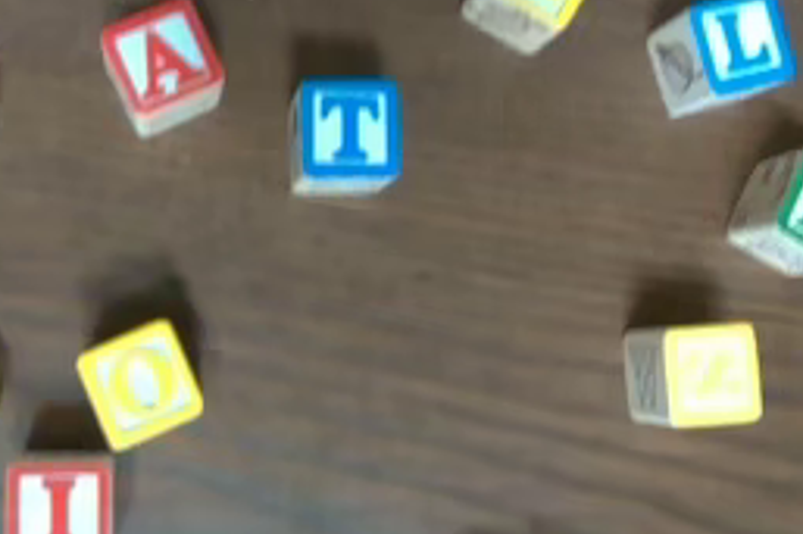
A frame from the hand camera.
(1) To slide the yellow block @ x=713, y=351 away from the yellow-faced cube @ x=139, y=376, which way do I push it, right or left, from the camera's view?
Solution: right
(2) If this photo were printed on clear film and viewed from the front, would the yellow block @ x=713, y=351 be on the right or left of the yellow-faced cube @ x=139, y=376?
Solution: right
